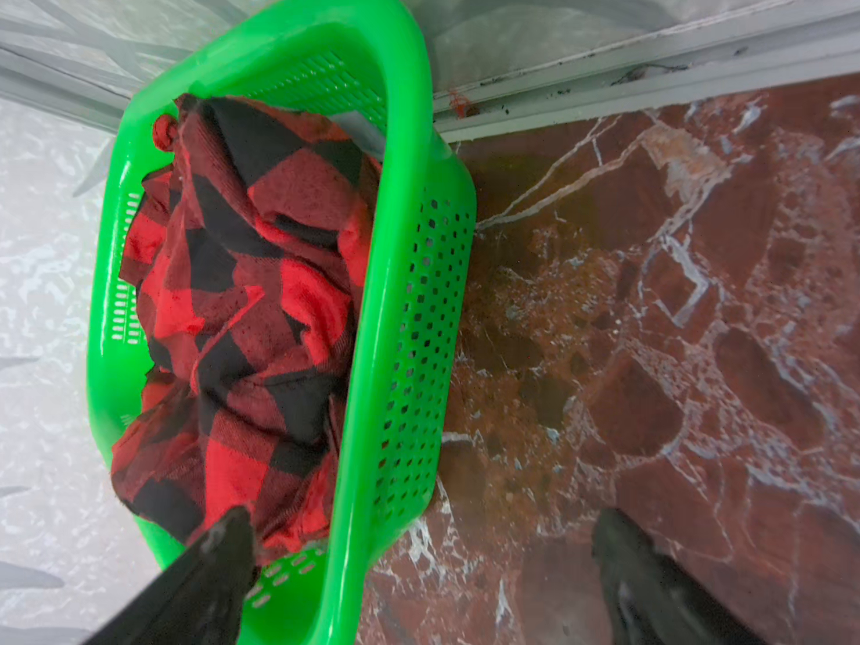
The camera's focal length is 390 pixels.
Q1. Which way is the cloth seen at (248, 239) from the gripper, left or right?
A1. left

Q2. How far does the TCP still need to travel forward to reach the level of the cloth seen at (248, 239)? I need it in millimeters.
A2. 107 mm

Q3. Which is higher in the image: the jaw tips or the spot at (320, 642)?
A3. the jaw tips

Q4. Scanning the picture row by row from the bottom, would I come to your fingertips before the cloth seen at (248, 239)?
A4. yes

